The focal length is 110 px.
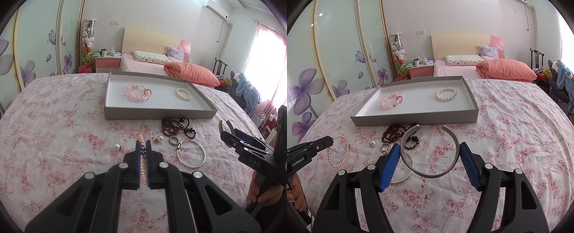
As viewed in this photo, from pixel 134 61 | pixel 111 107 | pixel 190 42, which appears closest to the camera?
pixel 111 107

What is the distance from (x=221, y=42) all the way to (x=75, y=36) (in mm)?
3504

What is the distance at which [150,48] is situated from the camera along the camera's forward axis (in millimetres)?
1898

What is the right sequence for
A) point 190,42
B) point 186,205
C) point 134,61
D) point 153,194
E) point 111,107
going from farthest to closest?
point 190,42
point 134,61
point 111,107
point 153,194
point 186,205

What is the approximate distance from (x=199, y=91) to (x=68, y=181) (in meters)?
0.46

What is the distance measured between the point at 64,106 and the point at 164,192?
0.29 meters

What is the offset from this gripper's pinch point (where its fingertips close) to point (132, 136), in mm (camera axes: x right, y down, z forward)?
(-20, 2, 81)

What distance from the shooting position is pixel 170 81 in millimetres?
421

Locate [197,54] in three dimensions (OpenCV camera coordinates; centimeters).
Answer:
(134.2, -156.2, 217.9)

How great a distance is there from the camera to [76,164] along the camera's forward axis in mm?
143

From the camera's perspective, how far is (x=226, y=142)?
5.92 inches

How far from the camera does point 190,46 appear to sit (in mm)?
1961

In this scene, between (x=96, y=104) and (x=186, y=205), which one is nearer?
(x=186, y=205)

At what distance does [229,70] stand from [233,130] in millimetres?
3015

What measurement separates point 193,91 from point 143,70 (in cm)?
109.2

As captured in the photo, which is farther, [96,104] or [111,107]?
[96,104]

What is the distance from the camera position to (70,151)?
156 millimetres

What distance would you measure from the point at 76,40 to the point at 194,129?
222.8 centimetres

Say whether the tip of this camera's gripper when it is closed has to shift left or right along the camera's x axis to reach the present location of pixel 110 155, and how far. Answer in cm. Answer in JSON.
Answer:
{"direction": "left", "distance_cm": 5.5}

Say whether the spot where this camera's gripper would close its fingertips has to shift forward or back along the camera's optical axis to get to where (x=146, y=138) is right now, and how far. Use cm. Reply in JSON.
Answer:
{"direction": "forward", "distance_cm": 8.4}

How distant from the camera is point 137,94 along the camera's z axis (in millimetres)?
318

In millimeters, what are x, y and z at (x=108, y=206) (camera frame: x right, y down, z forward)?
(-16, 42, 37)

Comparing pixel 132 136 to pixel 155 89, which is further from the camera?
pixel 155 89

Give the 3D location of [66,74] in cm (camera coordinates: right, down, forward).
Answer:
(-33.1, -18.0, 36.3)

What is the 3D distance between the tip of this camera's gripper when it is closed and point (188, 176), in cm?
7.5

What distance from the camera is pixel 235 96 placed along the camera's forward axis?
1465mm

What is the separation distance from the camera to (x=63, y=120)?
0.20 meters
